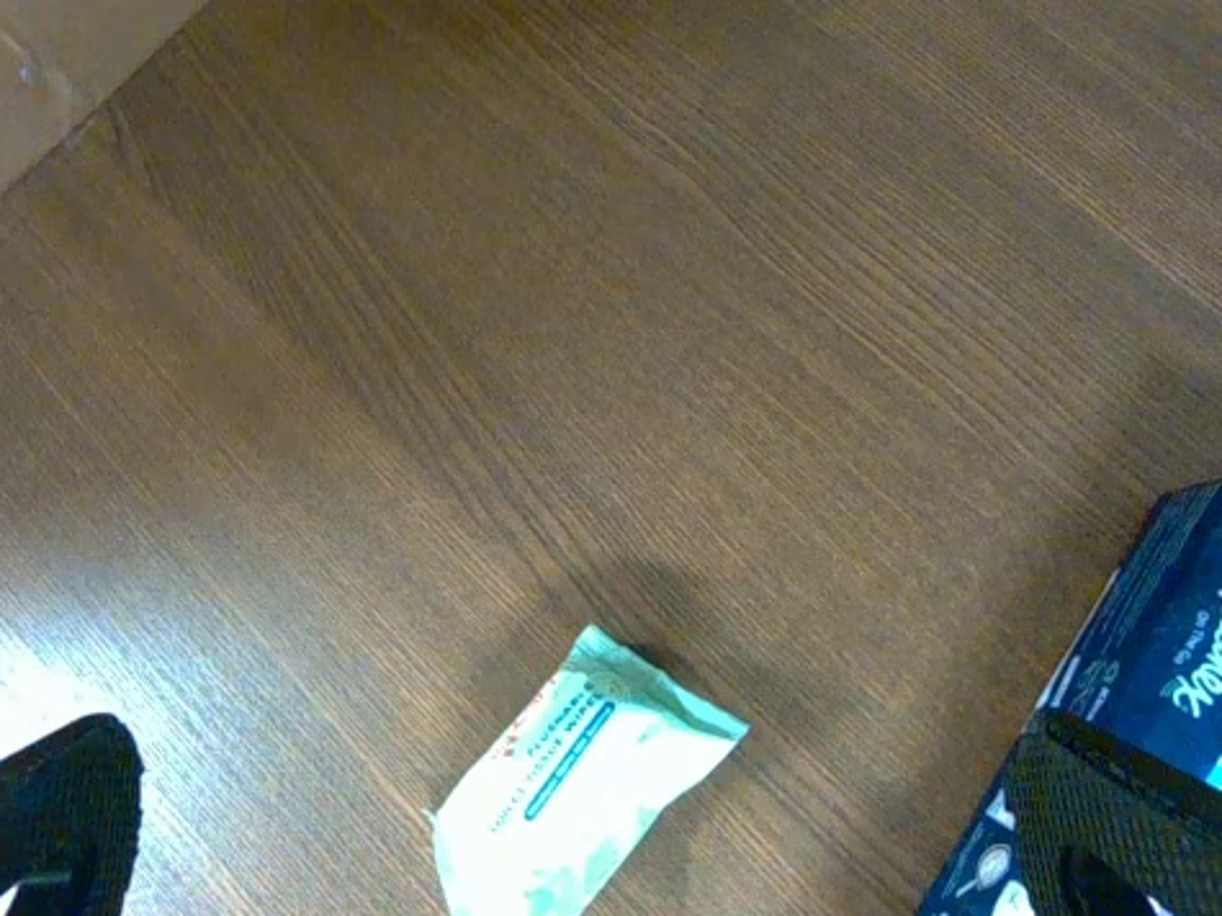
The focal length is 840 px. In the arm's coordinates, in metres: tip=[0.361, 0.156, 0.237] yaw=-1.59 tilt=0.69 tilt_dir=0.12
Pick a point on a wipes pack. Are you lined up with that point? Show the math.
Wipes pack: at (608, 747)
Where the gripper would land if it went straight down: (666, 692)
Gap right in the image: about -0.020 m
Gap up in the image: about -0.018 m
Image right, in the arm's axes = (cos(yaw), sin(yaw)) = (cos(-1.59), sin(-1.59)) = (-0.019, -1.000)
Image up, in the arm's axes = (-sin(yaw), cos(yaw)) = (1.000, -0.019)
Move = gap right * image right + gap up * image up = -0.020 * (-0.019, -1.000) + (-0.018) * (1.000, -0.019) = (-0.018, 0.020) m
Goal = tip + move = (0.361, 0.156) + (-0.018, 0.020) = (0.343, 0.176) m
Length of the move = sqrt((-0.018)^2 + 0.020^2) = 0.027 m
Lined up (within 0.02 m)? 0.027 >= 0.02, so no
